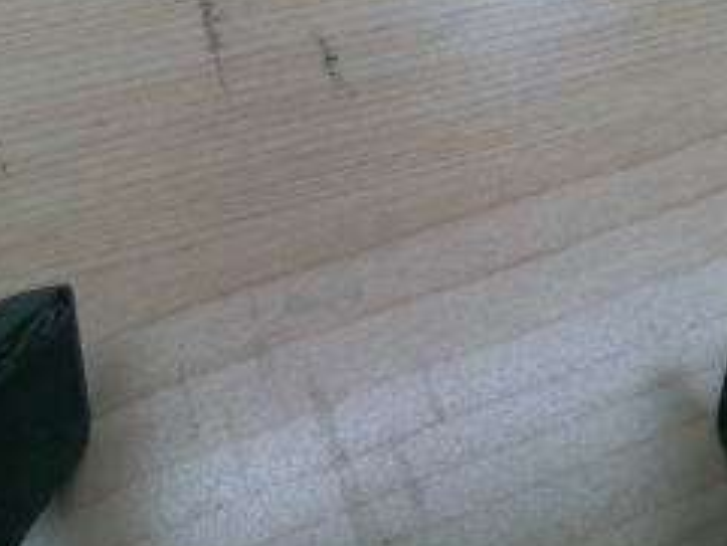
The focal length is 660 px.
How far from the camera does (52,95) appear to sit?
12.0 centimetres

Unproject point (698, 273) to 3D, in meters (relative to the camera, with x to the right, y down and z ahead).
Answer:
(0.054, 0.000, 0.108)

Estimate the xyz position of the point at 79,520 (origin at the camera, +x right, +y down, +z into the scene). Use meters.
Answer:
(-0.039, 0.034, 0.088)

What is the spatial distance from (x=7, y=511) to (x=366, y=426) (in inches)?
1.88

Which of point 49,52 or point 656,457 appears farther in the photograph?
point 49,52

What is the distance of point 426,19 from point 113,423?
9.6 cm

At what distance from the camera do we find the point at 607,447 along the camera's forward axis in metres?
0.10

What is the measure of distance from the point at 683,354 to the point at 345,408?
0.172ft

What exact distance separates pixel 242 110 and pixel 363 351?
52 millimetres

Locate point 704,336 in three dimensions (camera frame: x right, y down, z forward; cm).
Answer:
(5.3, 1.0, 10.4)

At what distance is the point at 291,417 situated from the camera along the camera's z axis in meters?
0.10

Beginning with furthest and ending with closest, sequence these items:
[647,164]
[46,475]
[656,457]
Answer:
[647,164] → [656,457] → [46,475]

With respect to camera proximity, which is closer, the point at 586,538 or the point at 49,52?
the point at 586,538

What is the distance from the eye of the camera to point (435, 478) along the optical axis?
9.2 centimetres

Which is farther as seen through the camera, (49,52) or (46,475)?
(49,52)

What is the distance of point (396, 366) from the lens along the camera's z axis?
9.9 centimetres

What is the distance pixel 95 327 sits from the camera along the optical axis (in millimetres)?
101

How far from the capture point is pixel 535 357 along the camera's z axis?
10.1 centimetres

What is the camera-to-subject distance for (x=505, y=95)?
0.406 ft

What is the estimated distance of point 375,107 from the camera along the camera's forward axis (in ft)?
0.40

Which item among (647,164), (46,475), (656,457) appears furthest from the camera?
(647,164)

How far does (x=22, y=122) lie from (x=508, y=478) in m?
0.10

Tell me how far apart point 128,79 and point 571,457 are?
0.334 feet
